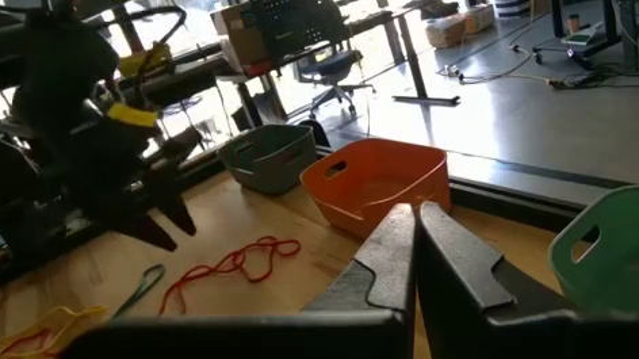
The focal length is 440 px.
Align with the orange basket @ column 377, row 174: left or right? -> left
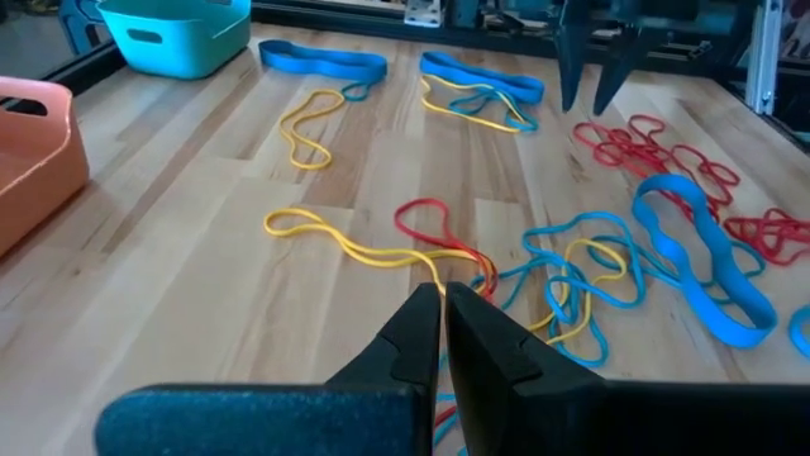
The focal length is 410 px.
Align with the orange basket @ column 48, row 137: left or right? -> left
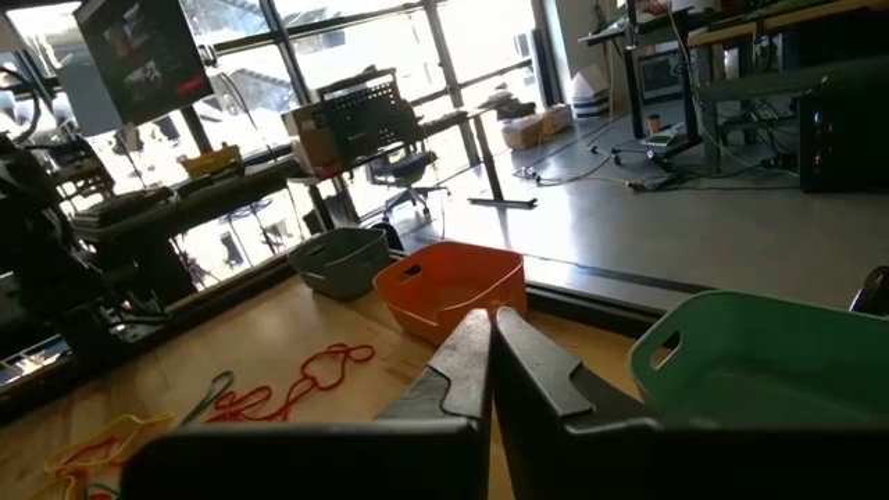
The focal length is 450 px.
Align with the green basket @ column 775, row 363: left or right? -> right
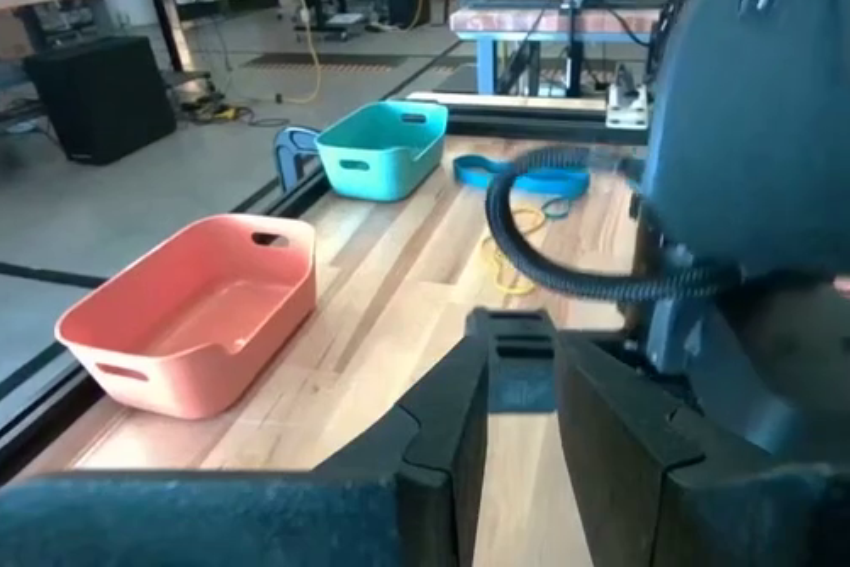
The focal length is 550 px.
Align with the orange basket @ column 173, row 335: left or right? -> left
